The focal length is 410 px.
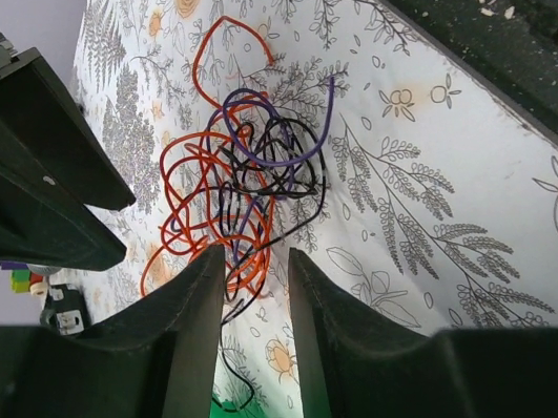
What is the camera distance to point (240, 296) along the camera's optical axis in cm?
23.5

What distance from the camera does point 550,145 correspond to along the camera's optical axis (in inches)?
4.61

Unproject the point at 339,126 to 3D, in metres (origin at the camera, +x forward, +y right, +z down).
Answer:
(0.175, 0.026, -0.035)

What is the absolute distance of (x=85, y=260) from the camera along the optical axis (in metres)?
0.162

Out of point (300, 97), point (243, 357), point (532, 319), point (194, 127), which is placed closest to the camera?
point (532, 319)

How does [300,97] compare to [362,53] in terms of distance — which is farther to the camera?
[300,97]

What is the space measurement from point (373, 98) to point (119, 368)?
14.6 cm

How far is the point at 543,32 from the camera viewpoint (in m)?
0.121

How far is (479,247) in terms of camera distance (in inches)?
5.21

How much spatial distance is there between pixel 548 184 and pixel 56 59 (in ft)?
1.939

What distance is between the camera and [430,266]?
0.146 metres

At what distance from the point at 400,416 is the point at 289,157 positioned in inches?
6.58

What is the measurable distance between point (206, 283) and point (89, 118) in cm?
41.5

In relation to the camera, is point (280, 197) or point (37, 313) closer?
point (280, 197)

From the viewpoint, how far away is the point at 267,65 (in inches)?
8.27

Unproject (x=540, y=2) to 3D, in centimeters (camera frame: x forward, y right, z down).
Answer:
(12.1, 7.6, -6.0)

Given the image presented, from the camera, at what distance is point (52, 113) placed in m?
0.184

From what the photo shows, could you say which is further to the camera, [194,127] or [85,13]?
[85,13]

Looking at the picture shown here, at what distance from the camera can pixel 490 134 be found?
129mm

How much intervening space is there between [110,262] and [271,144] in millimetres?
93

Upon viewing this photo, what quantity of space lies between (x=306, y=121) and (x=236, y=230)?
0.078m

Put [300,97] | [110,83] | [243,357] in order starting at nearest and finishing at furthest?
[300,97] < [243,357] < [110,83]

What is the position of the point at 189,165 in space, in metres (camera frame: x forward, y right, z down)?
(0.276, -0.060, -0.029)
